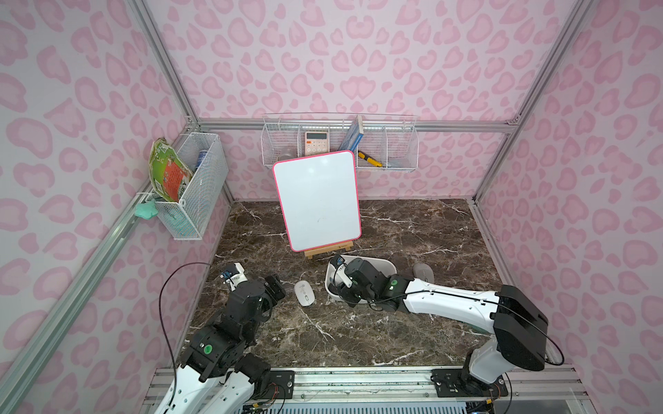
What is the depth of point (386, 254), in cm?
103.8
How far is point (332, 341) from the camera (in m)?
0.831
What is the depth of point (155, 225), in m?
0.789
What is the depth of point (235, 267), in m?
0.630
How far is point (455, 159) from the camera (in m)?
1.113
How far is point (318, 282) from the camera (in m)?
0.961
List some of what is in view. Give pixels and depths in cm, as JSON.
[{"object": "green red snack bag", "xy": [169, 174], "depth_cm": 75.6}, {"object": "blue book", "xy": [353, 137], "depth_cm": 89.2}, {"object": "yellow utility knife", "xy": [371, 160], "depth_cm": 99.5}, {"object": "white mesh side basket", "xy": [189, 218], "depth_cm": 74.7}, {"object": "pink framed whiteboard", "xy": [315, 214], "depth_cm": 95.6}]
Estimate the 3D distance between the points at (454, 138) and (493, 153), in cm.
19.8
